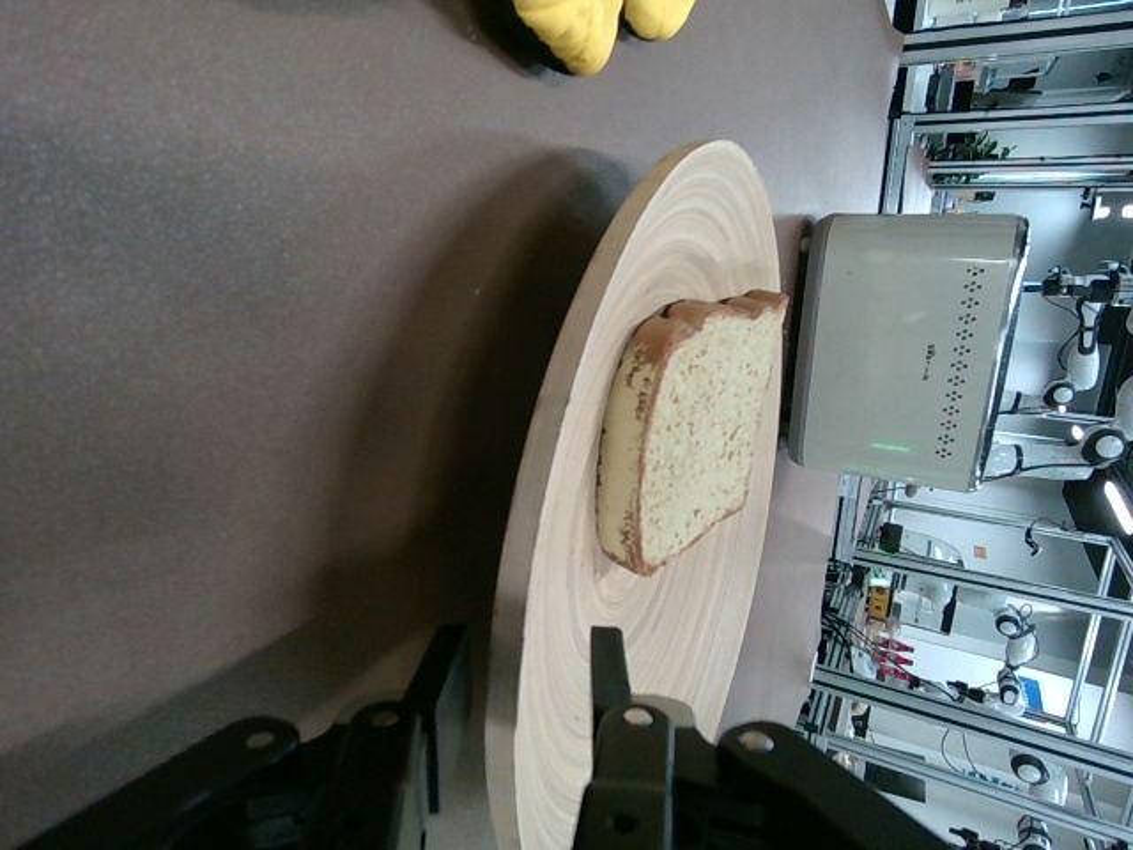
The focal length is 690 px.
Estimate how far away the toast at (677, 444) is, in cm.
27.2
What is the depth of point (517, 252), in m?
0.215
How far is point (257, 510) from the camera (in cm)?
14.2
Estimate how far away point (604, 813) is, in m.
0.087
